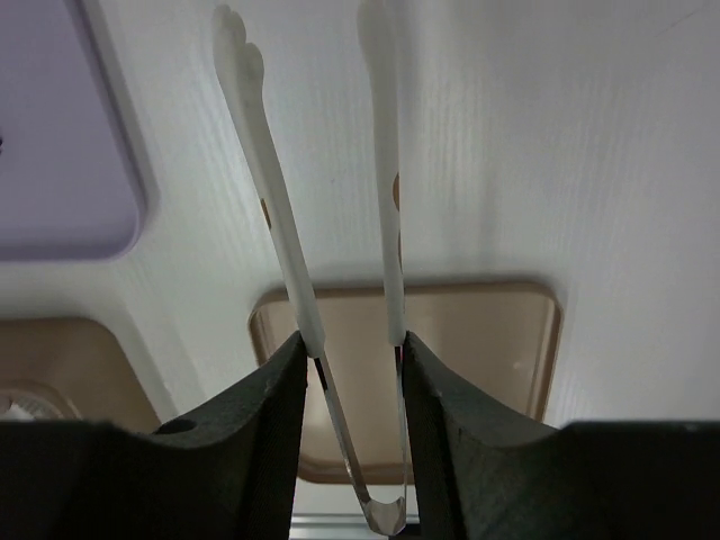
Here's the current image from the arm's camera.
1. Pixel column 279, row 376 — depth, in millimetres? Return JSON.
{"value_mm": 99}
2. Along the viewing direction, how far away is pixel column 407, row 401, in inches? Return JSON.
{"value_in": 4.8}
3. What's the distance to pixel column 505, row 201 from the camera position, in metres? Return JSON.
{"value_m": 0.224}
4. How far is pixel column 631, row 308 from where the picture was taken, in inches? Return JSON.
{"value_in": 10.1}
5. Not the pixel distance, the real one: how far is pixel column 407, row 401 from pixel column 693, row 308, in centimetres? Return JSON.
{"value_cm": 22.9}
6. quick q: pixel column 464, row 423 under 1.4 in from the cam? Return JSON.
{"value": false}
